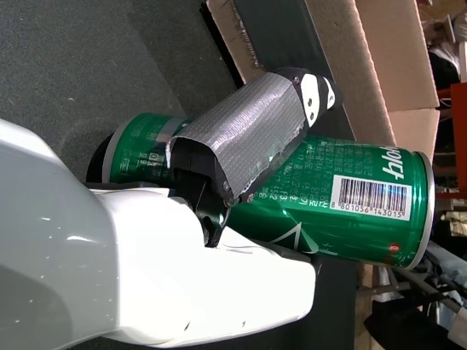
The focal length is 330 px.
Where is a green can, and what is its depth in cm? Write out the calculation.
Location: (325, 192)
Endpoints: (325, 253), (343, 140)
Apparent size = √((343 - 325)² + (253 - 140)²) = 114 px
Real size ≈ 4.5 cm
Depth = focal length · real size / apparent size = 330 · 4.5 / 114 = 13.0 cm
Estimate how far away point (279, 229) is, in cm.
12.5
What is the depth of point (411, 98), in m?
0.39
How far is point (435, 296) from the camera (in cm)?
116.0
